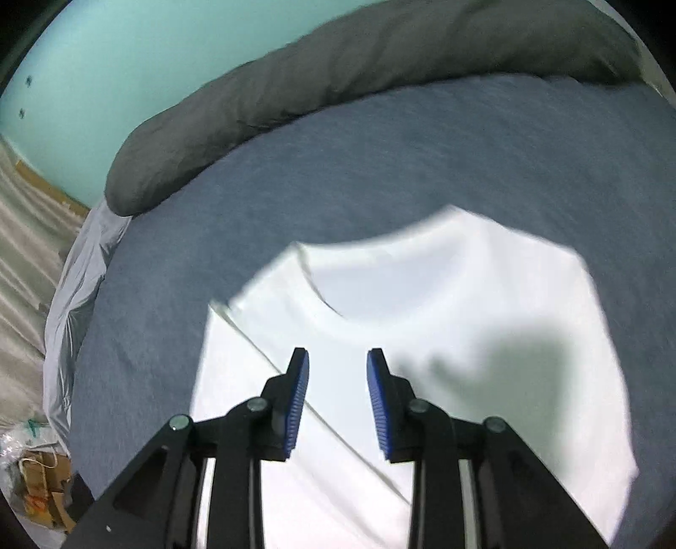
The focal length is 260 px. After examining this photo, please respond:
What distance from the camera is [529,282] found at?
0.201m

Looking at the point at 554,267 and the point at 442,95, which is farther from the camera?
the point at 442,95

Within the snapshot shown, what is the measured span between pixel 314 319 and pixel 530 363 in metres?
0.224

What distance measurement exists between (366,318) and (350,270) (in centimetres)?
5.9

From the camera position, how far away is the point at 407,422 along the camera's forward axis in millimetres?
76

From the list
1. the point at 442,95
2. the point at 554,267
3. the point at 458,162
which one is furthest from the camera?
the point at 442,95

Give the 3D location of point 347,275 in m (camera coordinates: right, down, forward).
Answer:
(0.010, -0.015, 0.287)

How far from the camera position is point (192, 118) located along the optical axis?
52.1cm

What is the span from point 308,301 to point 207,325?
0.179 m

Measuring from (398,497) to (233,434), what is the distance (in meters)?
0.194

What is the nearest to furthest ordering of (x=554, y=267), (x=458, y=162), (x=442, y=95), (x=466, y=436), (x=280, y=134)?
(x=466, y=436)
(x=554, y=267)
(x=458, y=162)
(x=442, y=95)
(x=280, y=134)

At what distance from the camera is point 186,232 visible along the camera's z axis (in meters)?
0.505

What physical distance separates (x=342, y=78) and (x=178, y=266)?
504 mm

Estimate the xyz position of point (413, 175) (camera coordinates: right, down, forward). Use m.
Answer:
(0.102, -0.153, 0.320)

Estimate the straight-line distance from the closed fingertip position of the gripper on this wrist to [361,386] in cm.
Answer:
12.1

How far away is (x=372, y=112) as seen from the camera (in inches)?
16.74

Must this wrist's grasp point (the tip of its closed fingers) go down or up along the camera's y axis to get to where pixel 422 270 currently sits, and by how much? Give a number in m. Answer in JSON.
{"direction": "up", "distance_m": 0.055}

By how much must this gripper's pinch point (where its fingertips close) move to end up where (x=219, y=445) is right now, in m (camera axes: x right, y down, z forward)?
(-0.035, 0.009, -0.069)

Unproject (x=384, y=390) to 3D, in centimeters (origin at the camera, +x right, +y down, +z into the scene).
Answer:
(1.8, 3.8, 9.2)

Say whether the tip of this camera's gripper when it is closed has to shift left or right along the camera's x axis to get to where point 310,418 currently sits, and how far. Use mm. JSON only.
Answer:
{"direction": "left", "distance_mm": 29}

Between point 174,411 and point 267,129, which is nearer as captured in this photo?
point 174,411

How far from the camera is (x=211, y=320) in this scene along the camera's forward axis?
1.089 feet

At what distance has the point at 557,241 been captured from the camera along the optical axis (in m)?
0.203

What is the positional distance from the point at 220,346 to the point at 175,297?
19.8 cm

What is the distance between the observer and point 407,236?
0.278 m

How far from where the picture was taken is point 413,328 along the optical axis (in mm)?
236

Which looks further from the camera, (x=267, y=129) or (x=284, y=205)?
(x=267, y=129)
